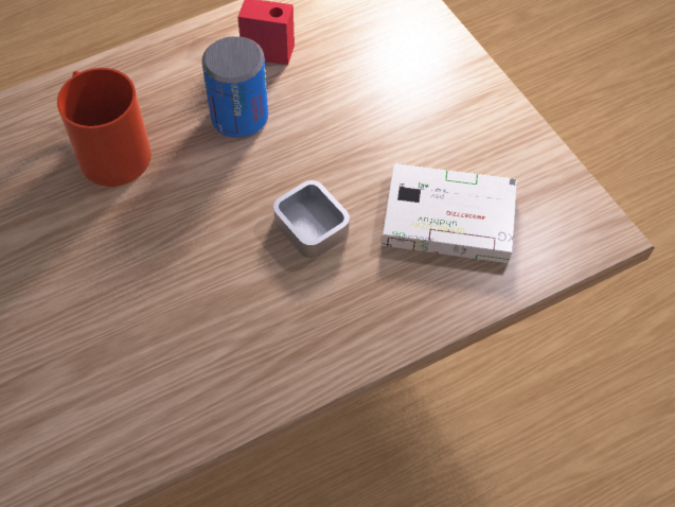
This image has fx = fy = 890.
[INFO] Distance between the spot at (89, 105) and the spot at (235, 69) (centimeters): 19 cm
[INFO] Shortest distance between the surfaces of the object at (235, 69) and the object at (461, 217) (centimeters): 18 cm
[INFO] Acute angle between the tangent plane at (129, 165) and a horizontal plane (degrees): 90°
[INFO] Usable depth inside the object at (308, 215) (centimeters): 2 cm
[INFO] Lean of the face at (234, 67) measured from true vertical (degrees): 90°
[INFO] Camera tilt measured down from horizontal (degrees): 59°
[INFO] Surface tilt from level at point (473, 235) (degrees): 0°
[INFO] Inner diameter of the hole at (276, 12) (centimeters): 2 cm
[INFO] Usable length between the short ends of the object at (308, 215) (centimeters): 7 cm
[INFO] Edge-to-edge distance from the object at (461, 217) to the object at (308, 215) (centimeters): 4 cm
